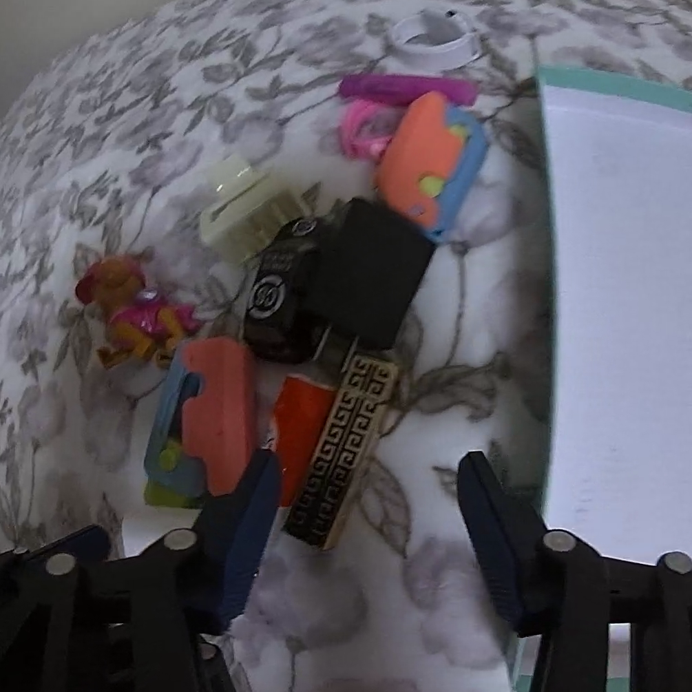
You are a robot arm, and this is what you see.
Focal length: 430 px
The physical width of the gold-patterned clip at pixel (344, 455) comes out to 2 cm.
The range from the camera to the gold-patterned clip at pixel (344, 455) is 16 cm.
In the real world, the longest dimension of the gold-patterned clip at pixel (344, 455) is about 8 cm.
